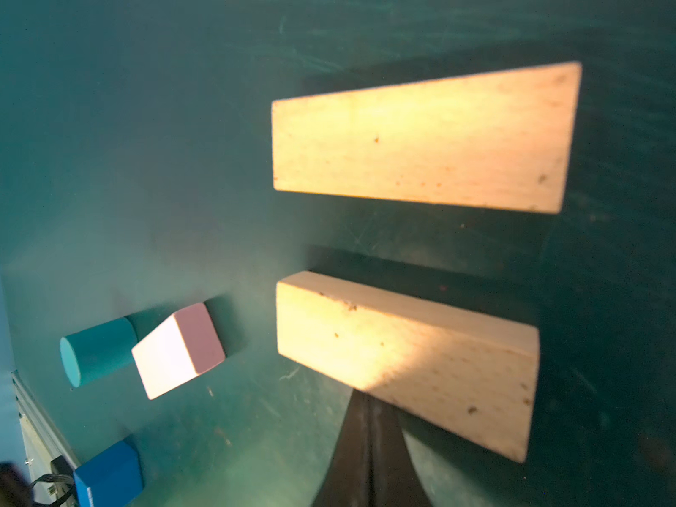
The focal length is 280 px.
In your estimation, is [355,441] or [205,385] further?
[205,385]

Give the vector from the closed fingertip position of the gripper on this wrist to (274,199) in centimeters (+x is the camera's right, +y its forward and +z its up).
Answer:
(-3.2, 1.2, 6.3)

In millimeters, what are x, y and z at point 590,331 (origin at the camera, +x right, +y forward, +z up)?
(57, 60, -16)

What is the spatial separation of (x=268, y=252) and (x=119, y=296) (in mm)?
156

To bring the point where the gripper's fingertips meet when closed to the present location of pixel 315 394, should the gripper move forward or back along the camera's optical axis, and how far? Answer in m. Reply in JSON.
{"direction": "forward", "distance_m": 0.020}

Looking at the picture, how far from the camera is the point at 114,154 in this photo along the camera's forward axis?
18.0 centimetres

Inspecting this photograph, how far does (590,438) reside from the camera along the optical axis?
0.065m

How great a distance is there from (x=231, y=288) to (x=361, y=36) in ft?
0.354

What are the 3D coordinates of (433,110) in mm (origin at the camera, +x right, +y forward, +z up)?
(20, 57, 28)

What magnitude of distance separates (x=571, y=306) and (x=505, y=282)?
0.046 ft

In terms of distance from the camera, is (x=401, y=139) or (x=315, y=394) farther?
(x=315, y=394)

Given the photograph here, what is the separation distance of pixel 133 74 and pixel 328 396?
175 millimetres

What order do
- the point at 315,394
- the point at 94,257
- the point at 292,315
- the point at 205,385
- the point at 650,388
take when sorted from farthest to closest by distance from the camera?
the point at 94,257 → the point at 205,385 → the point at 315,394 → the point at 292,315 → the point at 650,388

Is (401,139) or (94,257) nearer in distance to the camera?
(401,139)

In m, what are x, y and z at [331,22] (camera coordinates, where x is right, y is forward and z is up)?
(-0.002, 0.082, 0.065)

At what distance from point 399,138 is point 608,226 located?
0.048 m

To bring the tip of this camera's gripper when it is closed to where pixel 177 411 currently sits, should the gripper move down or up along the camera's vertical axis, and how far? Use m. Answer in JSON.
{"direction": "down", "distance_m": 0.046}

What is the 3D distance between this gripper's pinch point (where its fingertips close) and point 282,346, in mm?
30

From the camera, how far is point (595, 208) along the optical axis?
0.055m

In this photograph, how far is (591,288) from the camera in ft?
0.192

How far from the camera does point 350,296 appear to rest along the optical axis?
3.36 inches

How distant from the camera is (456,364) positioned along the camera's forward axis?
67 mm

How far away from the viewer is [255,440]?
14.7 centimetres

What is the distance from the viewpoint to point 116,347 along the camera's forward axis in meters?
0.197

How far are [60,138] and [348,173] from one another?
0.266m

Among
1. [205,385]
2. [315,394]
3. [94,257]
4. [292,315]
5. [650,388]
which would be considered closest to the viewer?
[650,388]

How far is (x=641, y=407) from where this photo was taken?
58mm
